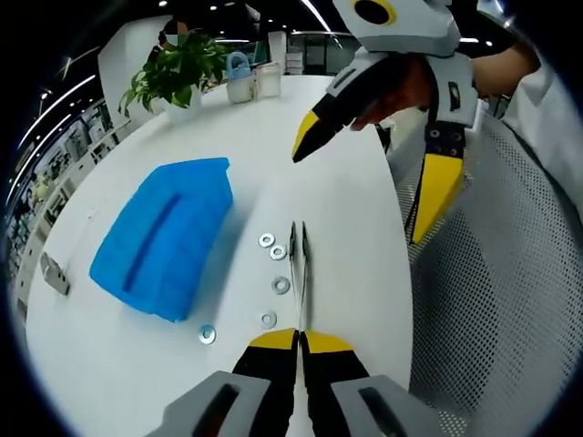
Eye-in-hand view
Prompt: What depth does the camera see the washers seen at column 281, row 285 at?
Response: 158 mm

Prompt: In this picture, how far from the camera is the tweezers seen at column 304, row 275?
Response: 162 mm

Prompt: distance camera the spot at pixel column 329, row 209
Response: 207 mm

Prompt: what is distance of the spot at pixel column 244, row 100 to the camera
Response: 530 mm

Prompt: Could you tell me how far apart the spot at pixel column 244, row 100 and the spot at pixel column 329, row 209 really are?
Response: 592 mm

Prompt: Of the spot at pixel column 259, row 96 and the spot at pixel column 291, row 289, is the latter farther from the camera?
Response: No

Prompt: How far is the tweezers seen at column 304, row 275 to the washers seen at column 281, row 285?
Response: 22 mm

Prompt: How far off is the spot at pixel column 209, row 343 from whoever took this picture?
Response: 126 mm

